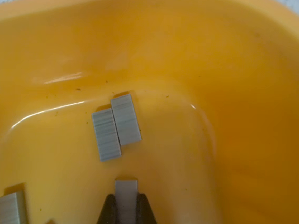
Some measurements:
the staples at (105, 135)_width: 12 millimeters
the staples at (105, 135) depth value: 102 millimeters
